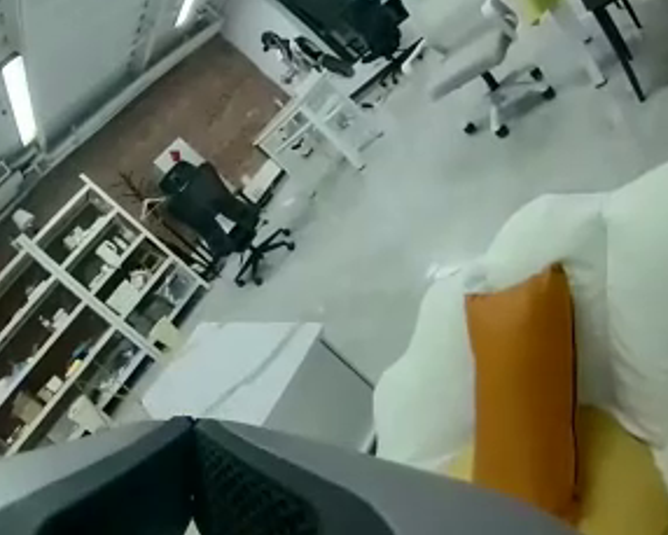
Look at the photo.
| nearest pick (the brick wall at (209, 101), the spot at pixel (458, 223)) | the spot at pixel (458, 223) |
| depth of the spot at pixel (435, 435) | 0.68 meters |
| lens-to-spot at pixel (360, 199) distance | 2.64 meters |
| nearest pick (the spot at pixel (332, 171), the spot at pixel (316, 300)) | the spot at pixel (316, 300) |
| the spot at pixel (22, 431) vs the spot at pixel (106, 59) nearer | the spot at pixel (22, 431) |
